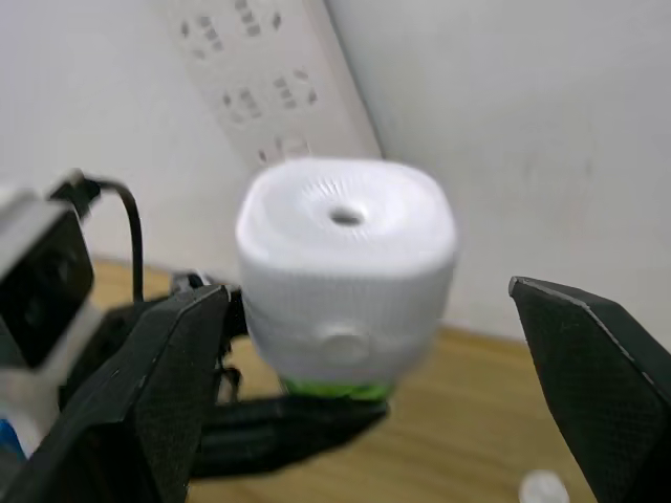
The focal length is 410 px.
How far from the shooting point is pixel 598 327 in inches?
2.80

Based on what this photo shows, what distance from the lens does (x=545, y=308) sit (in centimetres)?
8.9

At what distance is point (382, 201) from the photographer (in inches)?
4.14

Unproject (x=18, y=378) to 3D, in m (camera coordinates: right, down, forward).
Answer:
(-0.099, 0.040, 0.125)

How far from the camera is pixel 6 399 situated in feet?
0.41

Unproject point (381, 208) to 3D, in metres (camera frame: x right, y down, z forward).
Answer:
(0.011, -0.010, 0.102)

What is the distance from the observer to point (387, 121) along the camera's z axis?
0.941ft

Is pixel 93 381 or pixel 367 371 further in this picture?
pixel 367 371

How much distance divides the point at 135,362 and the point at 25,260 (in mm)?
74

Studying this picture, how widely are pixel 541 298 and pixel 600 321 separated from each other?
0.02m

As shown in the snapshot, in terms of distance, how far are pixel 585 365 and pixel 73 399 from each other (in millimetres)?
87

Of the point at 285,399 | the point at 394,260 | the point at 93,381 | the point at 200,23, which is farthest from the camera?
the point at 200,23

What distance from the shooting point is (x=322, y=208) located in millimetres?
103

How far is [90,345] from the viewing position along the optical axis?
0.15 m

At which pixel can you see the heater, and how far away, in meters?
(346, 267), 0.086 meters

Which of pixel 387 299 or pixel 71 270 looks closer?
pixel 387 299

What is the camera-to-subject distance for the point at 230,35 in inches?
9.77
